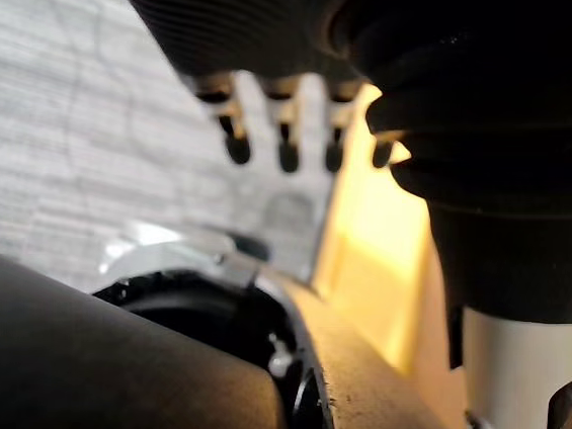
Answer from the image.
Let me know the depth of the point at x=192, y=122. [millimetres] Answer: approximately 598 mm
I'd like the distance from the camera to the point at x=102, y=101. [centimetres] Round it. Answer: approximately 56 cm
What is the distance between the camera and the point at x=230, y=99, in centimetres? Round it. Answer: approximately 14 cm
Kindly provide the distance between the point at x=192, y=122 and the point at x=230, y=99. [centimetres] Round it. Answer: approximately 50 cm
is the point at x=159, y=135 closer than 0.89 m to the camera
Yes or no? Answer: yes
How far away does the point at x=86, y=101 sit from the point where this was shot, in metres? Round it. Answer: approximately 0.55 m
